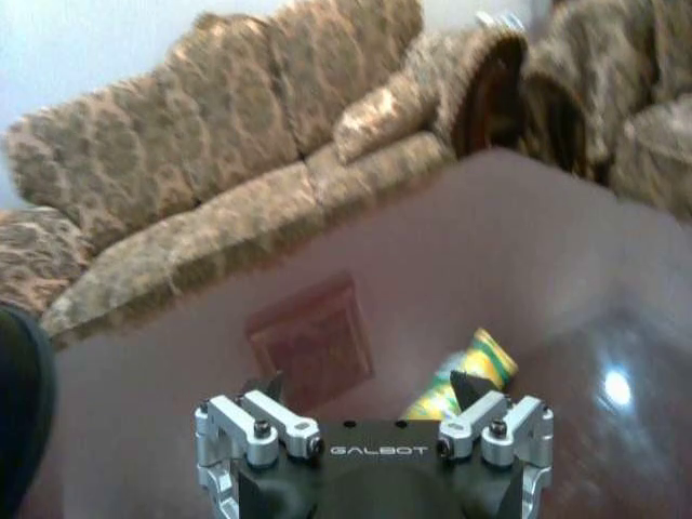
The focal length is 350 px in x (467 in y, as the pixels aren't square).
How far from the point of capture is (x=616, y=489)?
31.0cm

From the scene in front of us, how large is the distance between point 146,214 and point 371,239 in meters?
1.382

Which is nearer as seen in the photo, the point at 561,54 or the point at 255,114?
the point at 561,54

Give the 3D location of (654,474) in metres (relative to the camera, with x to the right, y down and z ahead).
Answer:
(0.271, 0.139, 0.309)

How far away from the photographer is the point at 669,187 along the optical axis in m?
0.892

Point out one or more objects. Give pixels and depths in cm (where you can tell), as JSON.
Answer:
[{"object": "square inlay", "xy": [311, 338], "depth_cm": 61.8}, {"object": "green bottle", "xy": [441, 397]}]

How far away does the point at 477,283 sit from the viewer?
0.589 metres

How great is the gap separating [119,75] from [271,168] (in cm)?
93.0

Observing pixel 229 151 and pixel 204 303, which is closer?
pixel 204 303

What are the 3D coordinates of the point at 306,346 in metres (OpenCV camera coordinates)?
(-0.074, 0.105, 0.609)

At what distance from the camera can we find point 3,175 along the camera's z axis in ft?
6.131

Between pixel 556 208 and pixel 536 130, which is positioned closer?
pixel 556 208

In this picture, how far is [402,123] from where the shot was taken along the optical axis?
4.586ft

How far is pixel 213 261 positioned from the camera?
1261 millimetres

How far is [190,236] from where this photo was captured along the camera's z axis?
54.65 inches

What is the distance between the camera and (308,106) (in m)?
1.746

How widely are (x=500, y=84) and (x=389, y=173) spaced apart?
485 mm

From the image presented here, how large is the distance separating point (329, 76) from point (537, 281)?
1440 millimetres
